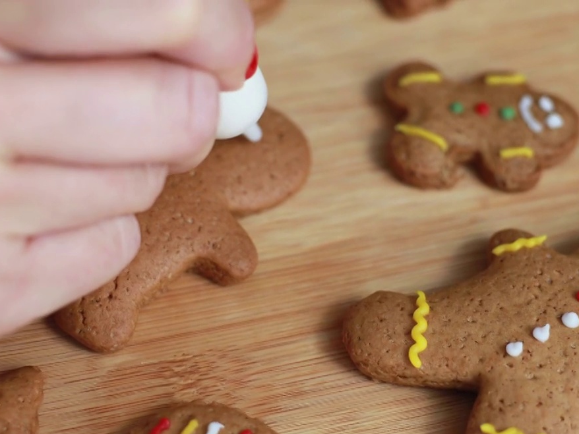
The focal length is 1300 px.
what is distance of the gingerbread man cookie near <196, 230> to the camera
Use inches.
11.7 inches
